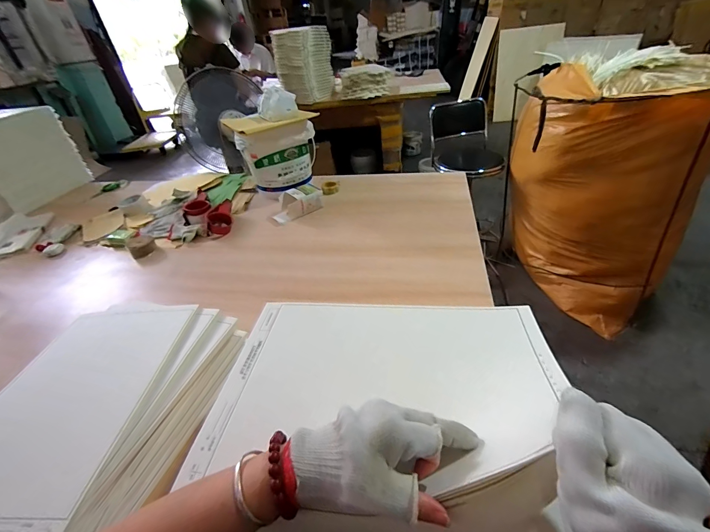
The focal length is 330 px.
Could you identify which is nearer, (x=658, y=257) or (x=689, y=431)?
(x=689, y=431)

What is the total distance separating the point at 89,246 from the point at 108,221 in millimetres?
165

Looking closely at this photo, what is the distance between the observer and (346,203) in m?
1.124

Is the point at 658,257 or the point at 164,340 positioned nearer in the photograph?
the point at 164,340

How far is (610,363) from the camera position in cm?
132.5

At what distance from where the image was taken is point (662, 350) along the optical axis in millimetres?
1333

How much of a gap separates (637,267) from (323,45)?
2.363 meters

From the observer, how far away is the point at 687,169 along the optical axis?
1113 millimetres

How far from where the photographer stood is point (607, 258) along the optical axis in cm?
140.3

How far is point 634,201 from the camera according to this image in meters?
1.241

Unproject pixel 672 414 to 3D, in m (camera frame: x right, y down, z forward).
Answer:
(1.083, 0.505, 1.110)

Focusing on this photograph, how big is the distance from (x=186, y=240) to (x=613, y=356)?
5.558ft

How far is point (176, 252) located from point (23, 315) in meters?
0.427

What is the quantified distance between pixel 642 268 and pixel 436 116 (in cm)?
116.2

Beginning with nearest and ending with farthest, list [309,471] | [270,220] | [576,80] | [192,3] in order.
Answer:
[309,471]
[270,220]
[576,80]
[192,3]

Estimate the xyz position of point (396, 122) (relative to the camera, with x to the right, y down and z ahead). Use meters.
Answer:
(0.323, -1.121, 2.551)

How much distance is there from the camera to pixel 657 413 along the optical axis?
1131 millimetres

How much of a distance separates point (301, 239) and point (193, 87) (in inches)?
50.43

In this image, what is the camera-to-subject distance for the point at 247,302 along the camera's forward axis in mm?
823

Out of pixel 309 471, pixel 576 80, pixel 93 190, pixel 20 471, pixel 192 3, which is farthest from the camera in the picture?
pixel 192 3

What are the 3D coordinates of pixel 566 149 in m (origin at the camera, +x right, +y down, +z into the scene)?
(0.832, -0.461, 1.284)

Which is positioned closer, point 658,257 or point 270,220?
point 270,220

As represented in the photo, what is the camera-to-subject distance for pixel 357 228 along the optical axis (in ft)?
3.380
